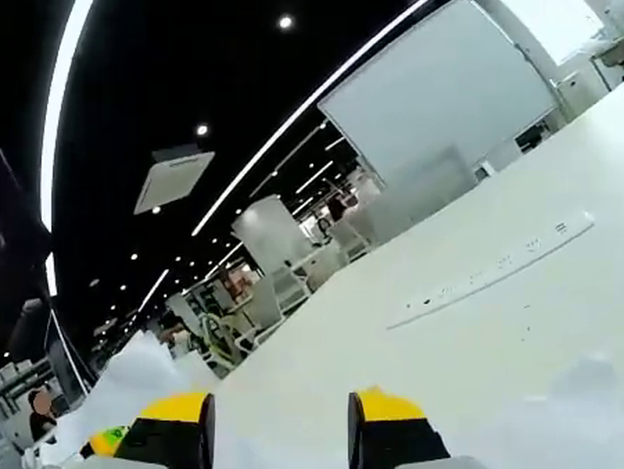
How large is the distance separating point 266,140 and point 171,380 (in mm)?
4424

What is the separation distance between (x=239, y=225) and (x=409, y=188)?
408.4 centimetres

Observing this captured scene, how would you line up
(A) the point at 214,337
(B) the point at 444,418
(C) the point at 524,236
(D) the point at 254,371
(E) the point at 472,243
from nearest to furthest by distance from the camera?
(B) the point at 444,418
(C) the point at 524,236
(E) the point at 472,243
(D) the point at 254,371
(A) the point at 214,337

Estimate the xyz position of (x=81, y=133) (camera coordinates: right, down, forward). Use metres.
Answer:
(-2.099, -1.021, 1.983)

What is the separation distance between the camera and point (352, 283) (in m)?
0.746

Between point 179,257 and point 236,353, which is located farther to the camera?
point 179,257

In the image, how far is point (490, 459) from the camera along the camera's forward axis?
9.9 centimetres

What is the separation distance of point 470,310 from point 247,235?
15.382 feet

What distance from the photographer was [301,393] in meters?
0.332

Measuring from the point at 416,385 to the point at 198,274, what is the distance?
504.2 centimetres

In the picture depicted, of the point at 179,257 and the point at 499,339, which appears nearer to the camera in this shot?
the point at 499,339

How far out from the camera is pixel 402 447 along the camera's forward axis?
0.065m

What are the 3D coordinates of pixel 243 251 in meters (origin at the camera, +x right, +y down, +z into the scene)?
(-1.165, 0.289, 4.876)

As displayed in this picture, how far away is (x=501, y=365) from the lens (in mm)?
163

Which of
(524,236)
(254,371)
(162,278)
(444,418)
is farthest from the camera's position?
(162,278)

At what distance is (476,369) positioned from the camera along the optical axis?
0.586 feet

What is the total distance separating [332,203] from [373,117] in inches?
118.56

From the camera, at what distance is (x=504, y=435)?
0.108m

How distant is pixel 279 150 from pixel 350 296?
4.497 m

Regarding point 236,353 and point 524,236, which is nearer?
point 524,236

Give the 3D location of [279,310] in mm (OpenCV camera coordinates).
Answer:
(-237, 557, 2095)

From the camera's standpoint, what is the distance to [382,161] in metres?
1.140

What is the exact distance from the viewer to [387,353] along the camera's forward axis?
0.981 feet
